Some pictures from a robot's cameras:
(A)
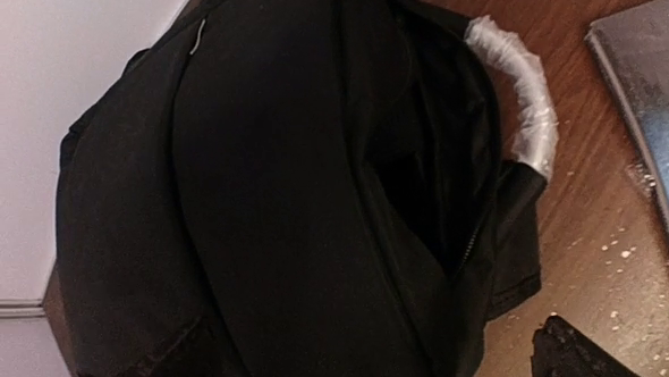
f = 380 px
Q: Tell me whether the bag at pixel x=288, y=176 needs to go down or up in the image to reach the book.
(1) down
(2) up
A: 2
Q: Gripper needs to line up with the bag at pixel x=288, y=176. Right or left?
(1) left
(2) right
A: 1
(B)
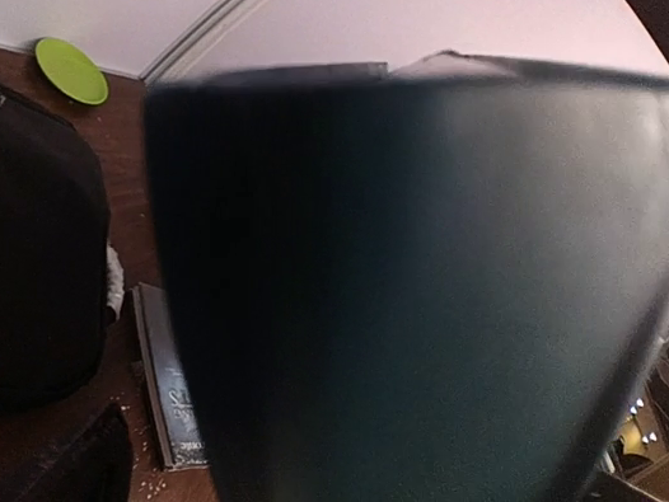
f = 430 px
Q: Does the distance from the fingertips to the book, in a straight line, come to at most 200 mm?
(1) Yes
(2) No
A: 2
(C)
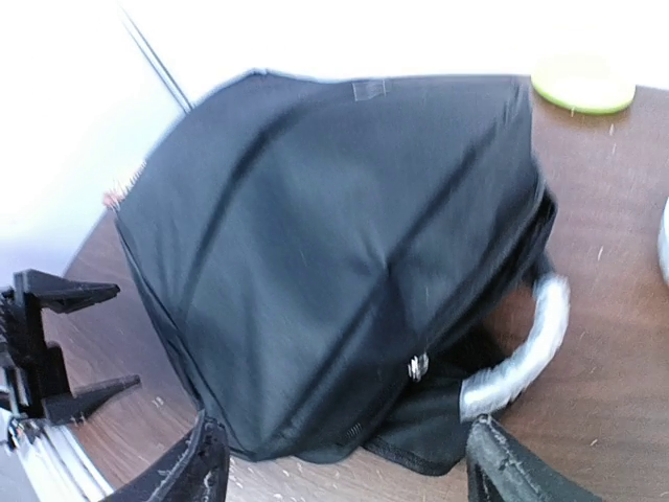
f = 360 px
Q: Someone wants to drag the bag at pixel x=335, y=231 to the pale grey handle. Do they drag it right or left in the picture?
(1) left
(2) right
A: 2
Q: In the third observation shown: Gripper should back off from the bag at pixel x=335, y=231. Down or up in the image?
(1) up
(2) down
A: 2
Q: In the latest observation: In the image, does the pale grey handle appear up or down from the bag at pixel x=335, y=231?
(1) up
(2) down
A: 2
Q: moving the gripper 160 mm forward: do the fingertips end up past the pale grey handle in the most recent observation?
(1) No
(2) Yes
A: 2
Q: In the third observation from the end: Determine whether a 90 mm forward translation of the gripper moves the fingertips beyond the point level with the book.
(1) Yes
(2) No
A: 2
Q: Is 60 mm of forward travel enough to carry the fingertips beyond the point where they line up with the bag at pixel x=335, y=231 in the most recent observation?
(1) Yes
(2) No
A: 2
